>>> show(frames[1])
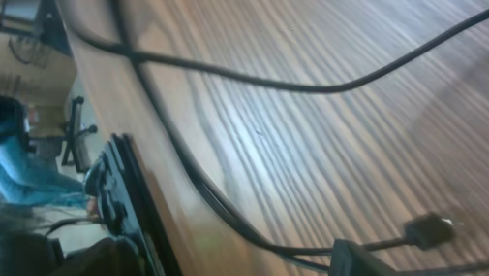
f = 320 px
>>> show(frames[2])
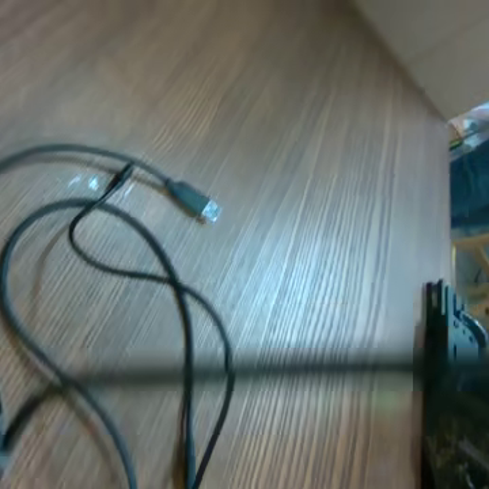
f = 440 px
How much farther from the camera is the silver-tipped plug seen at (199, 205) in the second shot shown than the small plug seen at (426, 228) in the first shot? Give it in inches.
7.0 inches.

